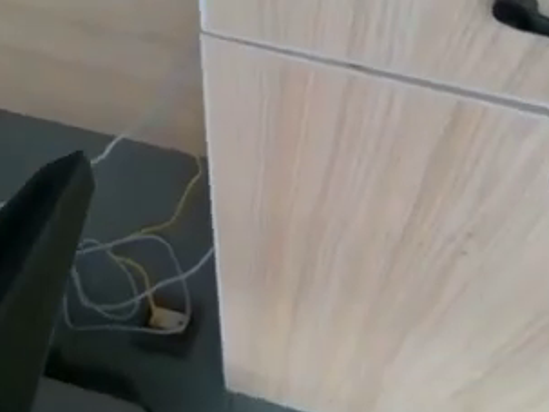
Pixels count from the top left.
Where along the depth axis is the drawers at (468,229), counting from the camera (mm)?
507 mm.
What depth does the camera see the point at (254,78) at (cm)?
41.1 cm.
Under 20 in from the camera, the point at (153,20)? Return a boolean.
False
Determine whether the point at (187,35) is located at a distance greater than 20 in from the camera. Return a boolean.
True
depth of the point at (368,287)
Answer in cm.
62.7 cm.
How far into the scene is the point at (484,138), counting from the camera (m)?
0.406 m.
